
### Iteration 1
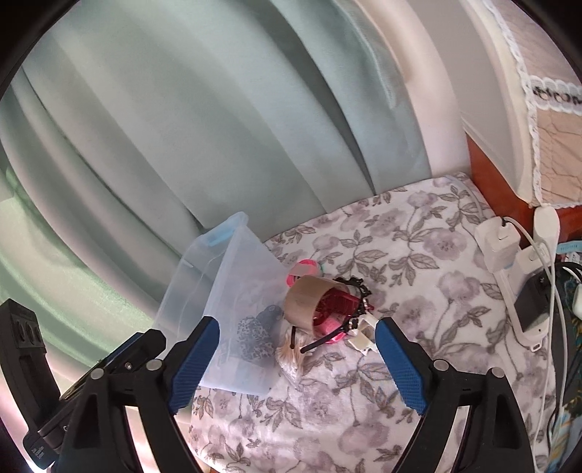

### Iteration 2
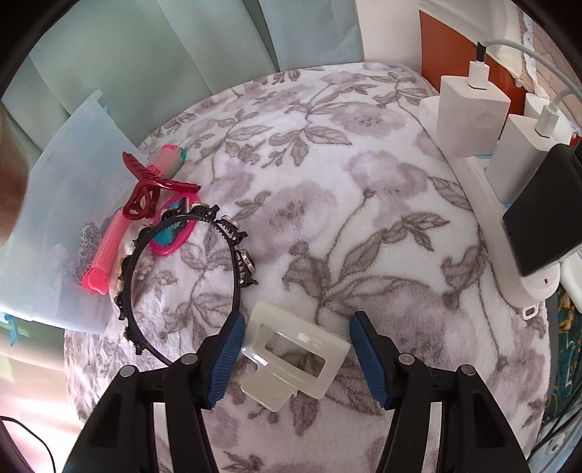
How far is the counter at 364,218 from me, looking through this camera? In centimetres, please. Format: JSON {"estimate_cm": 14}
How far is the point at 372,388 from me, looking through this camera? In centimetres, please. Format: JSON {"estimate_cm": 7}
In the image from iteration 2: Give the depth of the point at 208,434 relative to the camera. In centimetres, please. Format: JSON {"estimate_cm": 11}
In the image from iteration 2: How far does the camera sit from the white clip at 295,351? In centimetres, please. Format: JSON {"estimate_cm": 12}
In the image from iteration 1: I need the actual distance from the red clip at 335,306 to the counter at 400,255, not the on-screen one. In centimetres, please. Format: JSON {"estimate_cm": 14}
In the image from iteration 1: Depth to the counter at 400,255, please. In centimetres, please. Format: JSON {"estimate_cm": 33}
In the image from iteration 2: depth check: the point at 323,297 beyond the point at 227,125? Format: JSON {"estimate": false}
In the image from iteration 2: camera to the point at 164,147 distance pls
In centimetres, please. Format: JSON {"estimate_cm": 23}
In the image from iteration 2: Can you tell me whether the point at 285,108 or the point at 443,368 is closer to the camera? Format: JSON {"estimate": "point at 443,368"}
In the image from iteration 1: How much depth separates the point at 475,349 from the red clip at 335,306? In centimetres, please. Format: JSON {"estimate_cm": 12}
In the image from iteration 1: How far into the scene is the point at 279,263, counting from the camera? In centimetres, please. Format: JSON {"estimate_cm": 44}
